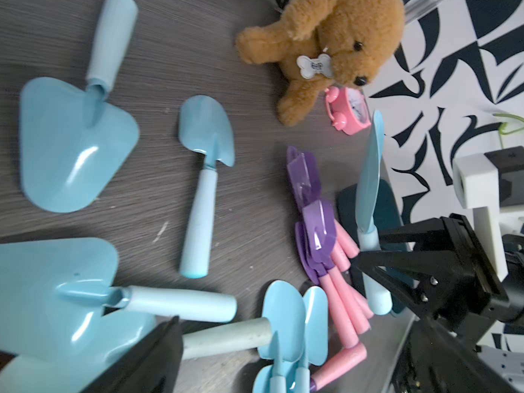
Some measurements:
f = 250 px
Q1. Which horizontal direction in the frame leads the pale handle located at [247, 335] to the blue shovel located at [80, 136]?
A1. left

Q2. As seen in the frame, should the blue shovel be carried up or down to reach the pale handle?
A2. down

Q3. Does 6.3 cm of forward motion overshoot the blue shovel, in terms of where the gripper's fingertips end up? Write 1 for yes and 0 for no.
A3. 0

